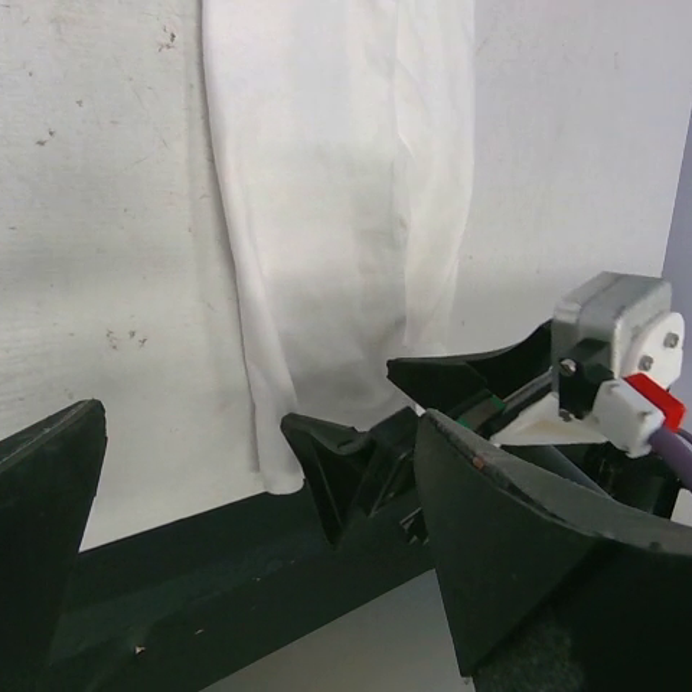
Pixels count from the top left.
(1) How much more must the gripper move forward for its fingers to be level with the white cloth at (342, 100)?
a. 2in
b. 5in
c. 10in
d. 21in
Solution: c
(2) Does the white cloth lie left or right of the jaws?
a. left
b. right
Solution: b
